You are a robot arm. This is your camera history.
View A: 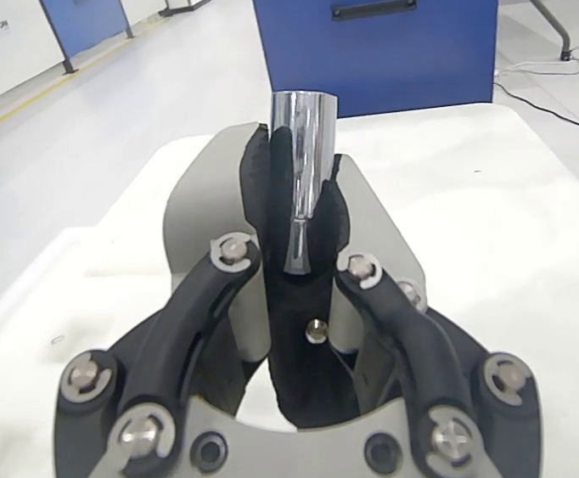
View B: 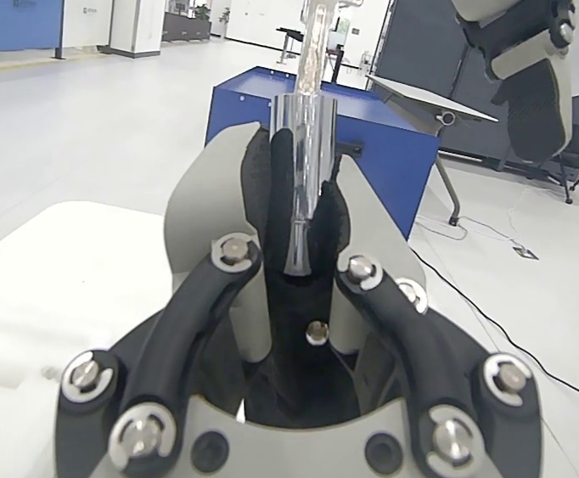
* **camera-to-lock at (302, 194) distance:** 11 cm.
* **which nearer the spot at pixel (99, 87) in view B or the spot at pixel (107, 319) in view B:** The spot at pixel (107, 319) in view B.
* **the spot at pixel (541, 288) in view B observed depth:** 214 cm.
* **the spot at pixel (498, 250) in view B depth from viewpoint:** 245 cm.
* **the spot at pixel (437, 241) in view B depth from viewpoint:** 243 cm.
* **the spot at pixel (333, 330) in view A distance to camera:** 9 cm.
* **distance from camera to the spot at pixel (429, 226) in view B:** 259 cm.
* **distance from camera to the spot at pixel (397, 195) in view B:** 74 cm.
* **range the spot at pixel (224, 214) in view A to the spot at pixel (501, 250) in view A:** 36 cm.
